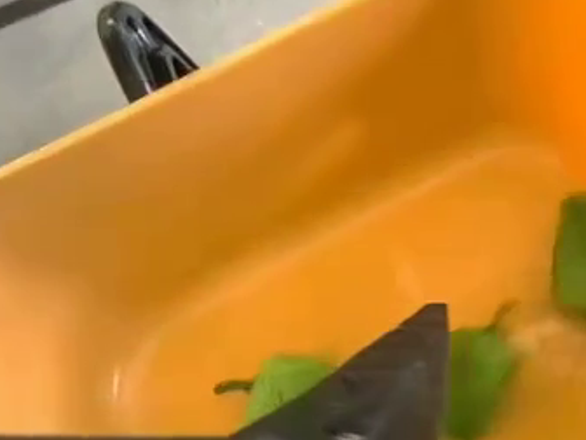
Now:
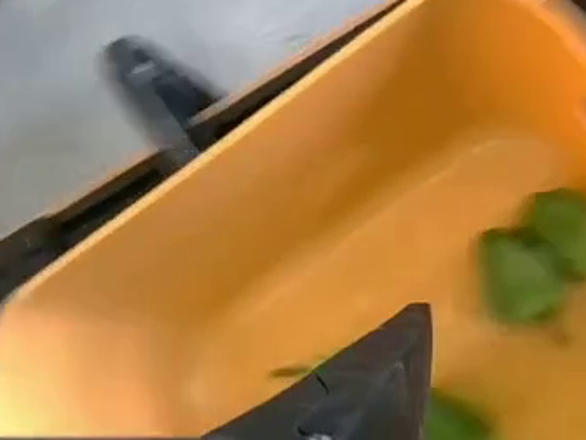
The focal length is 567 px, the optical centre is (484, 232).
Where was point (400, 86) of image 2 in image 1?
[416, 54]
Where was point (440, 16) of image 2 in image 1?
out of view
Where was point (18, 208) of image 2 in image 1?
out of view
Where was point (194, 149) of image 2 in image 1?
hidden
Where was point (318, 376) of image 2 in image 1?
on the gripper
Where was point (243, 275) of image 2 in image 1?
[202, 255]
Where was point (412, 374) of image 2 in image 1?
on the gripper
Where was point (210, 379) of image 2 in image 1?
[140, 376]
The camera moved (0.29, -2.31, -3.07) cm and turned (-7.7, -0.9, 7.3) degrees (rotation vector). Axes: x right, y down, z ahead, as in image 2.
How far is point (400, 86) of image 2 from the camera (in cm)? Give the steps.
Same point in image 1: (416, 54)
Lens distortion: small
Without the rotation = (416, 54) rotated by (7.7, 0.9, -7.3) degrees = (394, -23)
Shift in y = -23 - 86 = -109 px
Pixels from centre = -23 - 232 = -255 px
Depth = (focal length * move down - pixels from centre * move ahead) / shift = (567 * (-2.31) - (-255) * (-3.07)) / (-109) = (-1309.77 - 782.85) / (-109) = -2092.62 / (-109) = 19.2 cm
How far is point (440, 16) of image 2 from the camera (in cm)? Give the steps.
Same point in image 1: out of view, so can't triangulate
Depth by eye ~ 17.4 cm
